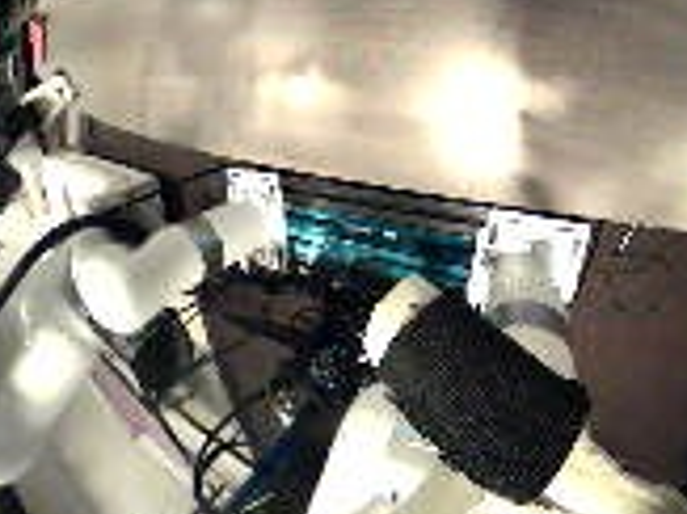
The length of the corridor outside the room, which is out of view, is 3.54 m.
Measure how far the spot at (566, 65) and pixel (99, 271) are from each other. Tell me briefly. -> About 53.8 cm apart.
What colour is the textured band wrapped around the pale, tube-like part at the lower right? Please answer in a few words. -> Black
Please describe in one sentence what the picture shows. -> The blurry picture shows pale mechanical parts, dark cables and two white patterned pieces in front of a large, shiny, light-coloured surface.
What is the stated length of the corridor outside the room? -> The stated length of the corridor is 3.54 m.
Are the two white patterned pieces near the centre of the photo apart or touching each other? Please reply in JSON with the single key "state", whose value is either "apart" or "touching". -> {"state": "apart"}
